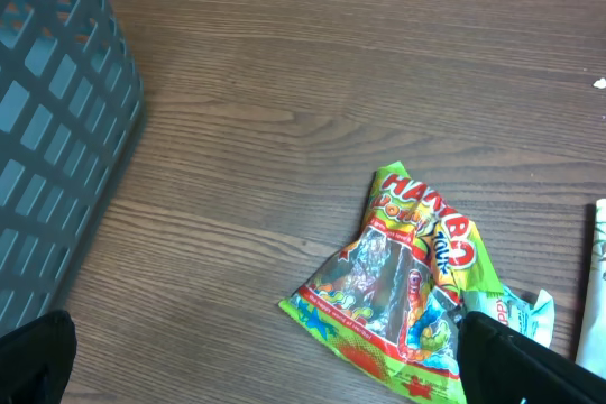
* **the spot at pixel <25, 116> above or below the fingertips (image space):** above
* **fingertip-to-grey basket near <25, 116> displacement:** 13.4 centimeters left / 2.7 centimeters up / 13.4 centimeters forward
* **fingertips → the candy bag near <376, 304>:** 19.5 centimeters
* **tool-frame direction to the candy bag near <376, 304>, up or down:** down
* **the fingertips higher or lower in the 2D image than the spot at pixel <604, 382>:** higher
